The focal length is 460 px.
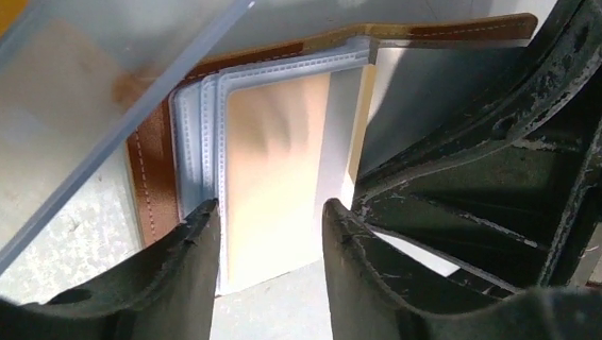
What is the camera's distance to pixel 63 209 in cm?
12.7

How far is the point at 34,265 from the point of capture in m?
0.131

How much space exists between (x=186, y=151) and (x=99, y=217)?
34mm

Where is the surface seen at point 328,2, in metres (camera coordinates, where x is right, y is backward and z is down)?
(0.008, -0.145, -0.054)

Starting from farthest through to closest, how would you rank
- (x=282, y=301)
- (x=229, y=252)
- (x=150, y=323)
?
(x=282, y=301) → (x=229, y=252) → (x=150, y=323)

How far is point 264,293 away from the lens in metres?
0.213

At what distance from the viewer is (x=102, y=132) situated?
0.401 feet

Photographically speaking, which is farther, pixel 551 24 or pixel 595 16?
pixel 551 24

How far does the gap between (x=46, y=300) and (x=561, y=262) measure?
0.537 ft

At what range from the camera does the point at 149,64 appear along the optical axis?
0.393ft

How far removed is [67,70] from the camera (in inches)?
4.25

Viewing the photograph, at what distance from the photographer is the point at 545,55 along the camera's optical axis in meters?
0.146

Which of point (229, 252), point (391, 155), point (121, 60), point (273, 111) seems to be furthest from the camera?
point (391, 155)

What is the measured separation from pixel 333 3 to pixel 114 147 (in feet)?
0.267

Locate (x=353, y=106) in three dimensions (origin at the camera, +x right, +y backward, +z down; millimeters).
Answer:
(18, -158, -22)

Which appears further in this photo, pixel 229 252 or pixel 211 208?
pixel 229 252

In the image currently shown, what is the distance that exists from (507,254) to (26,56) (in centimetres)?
16.7

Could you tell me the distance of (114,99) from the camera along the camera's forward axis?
0.391ft

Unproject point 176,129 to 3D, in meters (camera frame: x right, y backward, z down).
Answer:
(-0.036, -0.128, -0.012)

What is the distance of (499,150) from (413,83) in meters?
0.045

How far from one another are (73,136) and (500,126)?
12.7 centimetres

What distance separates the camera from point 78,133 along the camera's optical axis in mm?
118

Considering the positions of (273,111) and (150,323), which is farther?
(273,111)
